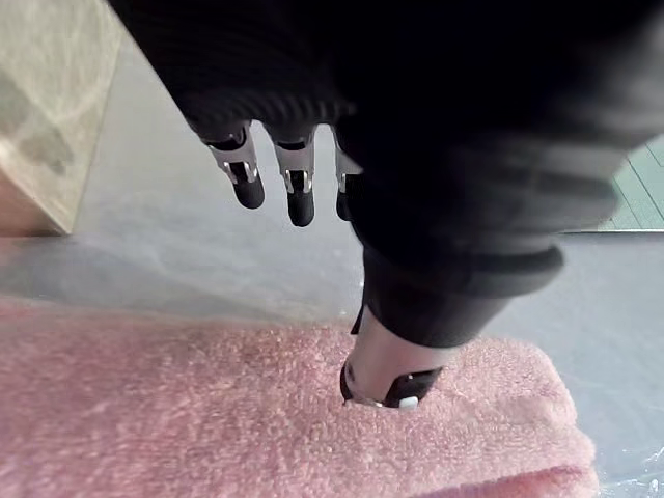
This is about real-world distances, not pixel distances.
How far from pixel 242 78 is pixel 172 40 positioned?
1.4 centimetres

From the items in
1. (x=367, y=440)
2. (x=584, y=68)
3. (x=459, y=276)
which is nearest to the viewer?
(x=584, y=68)

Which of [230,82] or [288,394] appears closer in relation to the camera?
[230,82]

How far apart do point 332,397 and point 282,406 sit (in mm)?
24

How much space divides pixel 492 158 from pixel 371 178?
22mm

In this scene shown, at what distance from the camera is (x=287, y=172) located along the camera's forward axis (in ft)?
0.532

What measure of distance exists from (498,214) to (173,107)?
291mm

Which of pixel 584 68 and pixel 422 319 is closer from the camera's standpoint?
pixel 584 68

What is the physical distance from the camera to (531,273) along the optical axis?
6.5cm

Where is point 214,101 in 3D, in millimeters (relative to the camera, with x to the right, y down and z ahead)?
(-32, -39, 77)

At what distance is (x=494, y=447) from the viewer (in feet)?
0.487

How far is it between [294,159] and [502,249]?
0.376 ft

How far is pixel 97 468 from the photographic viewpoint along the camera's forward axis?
0.120 meters

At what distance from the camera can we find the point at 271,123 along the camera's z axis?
0.084 meters

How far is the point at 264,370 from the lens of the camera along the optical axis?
0.504 ft

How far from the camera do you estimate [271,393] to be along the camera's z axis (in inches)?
5.82

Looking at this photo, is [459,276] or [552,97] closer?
[552,97]

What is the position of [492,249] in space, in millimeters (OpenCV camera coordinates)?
(29, -2, 60)

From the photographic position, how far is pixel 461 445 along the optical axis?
0.147 metres

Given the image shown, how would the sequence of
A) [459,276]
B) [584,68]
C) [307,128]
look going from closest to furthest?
[584,68] → [459,276] → [307,128]

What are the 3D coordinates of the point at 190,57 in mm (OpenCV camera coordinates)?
(-31, -41, 64)

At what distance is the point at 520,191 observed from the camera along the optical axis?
52mm

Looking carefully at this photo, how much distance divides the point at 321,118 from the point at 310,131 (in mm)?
33
